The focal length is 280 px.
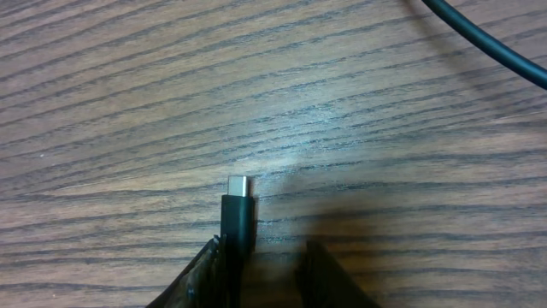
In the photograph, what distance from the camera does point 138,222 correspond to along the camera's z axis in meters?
0.111

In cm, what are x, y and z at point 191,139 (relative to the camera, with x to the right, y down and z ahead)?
(-3.2, -0.6, 11.4)

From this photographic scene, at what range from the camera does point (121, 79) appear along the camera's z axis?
4.80 inches

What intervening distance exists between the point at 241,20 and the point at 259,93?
1.36 inches

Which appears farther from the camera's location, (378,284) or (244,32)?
(244,32)

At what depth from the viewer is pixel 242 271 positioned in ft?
0.331

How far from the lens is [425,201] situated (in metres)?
0.100

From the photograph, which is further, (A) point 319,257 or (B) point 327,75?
(B) point 327,75

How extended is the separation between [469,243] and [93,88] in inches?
6.41

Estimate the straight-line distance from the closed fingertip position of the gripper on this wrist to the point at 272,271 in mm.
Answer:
11

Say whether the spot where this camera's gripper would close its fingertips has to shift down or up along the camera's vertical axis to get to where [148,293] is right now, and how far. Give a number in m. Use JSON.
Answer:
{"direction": "down", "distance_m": 0.019}

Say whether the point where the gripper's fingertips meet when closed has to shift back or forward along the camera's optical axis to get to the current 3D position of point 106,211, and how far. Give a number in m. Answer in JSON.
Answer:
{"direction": "forward", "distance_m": 0.019}

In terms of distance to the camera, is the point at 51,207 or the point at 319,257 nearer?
the point at 319,257

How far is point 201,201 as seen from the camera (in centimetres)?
10.9

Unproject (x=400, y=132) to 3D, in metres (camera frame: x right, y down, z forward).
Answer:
(0.049, -0.008, 0.104)

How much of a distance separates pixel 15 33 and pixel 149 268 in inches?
5.12

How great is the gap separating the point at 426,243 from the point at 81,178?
13.9 cm

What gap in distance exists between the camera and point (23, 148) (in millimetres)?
123

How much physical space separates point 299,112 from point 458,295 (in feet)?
0.279

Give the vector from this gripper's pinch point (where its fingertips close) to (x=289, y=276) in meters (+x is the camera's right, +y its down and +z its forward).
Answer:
(0.007, 0.010, 0.006)

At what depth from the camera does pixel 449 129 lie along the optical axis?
0.102 m

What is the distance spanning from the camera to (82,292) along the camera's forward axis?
0.359 feet

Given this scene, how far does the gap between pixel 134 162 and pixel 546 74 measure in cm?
14.5

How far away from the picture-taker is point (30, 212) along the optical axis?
0.385ft

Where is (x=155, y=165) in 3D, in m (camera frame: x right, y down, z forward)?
(-0.047, 0.005, 0.114)
